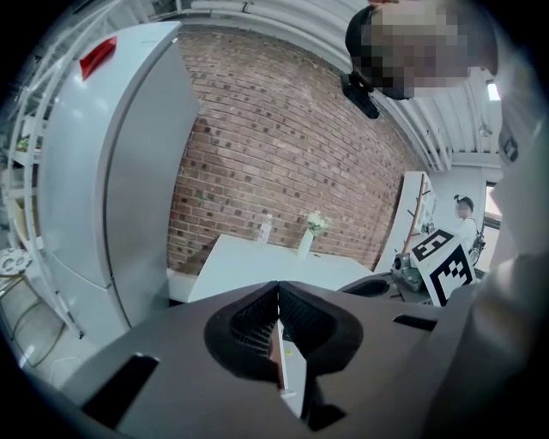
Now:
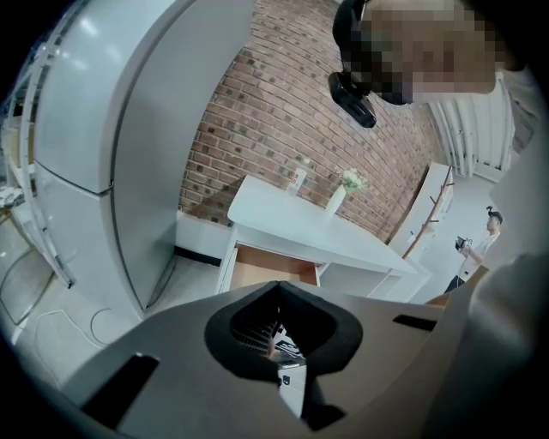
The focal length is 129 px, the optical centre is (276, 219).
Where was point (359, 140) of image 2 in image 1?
[321, 179]
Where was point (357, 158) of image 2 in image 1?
[322, 196]
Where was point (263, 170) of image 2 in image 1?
[235, 227]
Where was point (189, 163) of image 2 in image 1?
[170, 229]
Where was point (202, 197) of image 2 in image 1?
[186, 257]
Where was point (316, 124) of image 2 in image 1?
[275, 177]
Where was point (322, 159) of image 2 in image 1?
[287, 206]
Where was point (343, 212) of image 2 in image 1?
[320, 247]
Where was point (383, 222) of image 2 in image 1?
[366, 244]
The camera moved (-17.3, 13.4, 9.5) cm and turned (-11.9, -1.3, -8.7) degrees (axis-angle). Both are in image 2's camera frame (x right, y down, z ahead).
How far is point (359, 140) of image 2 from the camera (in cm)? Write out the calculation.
Same point in image 1: (321, 179)
Lens distortion: too large to triangulate
Depth by eye ≈ 74.8 cm
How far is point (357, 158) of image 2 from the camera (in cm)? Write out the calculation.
Same point in image 1: (322, 196)
Lens distortion: too large to triangulate
Depth by eye ≈ 80.8 cm
